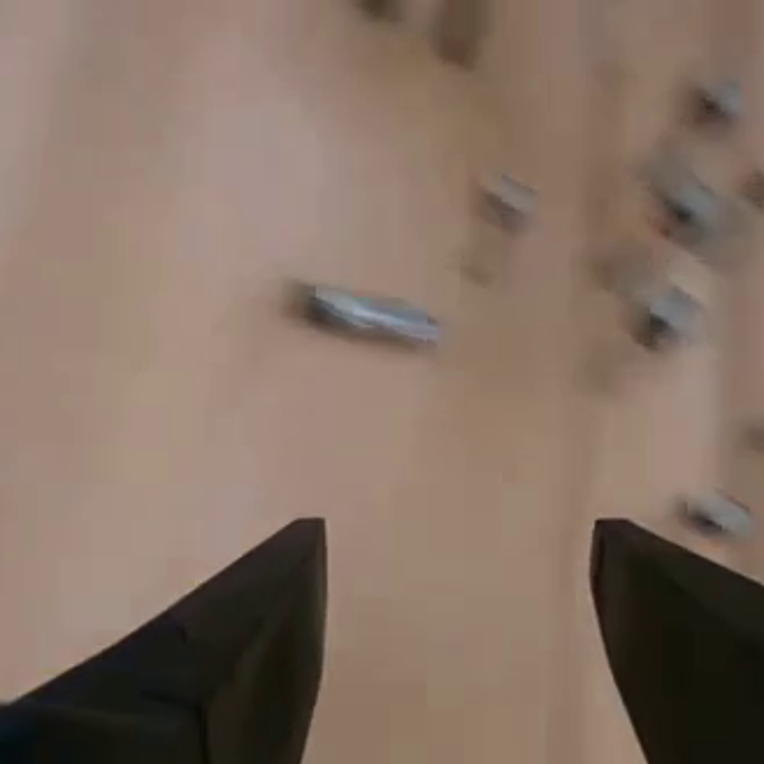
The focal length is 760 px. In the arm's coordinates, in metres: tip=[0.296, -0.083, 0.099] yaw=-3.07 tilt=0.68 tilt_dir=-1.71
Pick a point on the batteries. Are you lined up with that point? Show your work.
Batteries: at (688, 205)
Where the gripper would land if lowered vertically: (369, 612)
Offset right in the image ≈ 0.111 m
Offset up in the image ≈ 0.140 m
Image right, in the arm's axes = (cos(yaw), sin(yaw)) = (cos(-3.07), sin(-3.07)) = (-0.997, -0.072)
Image up, in the arm's axes = (-sin(yaw), cos(yaw)) = (0.072, -0.997)
Move = offset right × image right + offset up × image up = 0.111 × (-0.997, -0.072) + 0.140 × (0.072, -0.997) = (-0.101, -0.148) m
New position = tip + move = (0.296, -0.083) + (-0.101, -0.148) = (0.195, -0.231) m
Distance to move = √((-0.101)² + (-0.148)²) = 0.179 m
Lined up (within 0.02 m)? 0.179 ≥ 0.02, so no
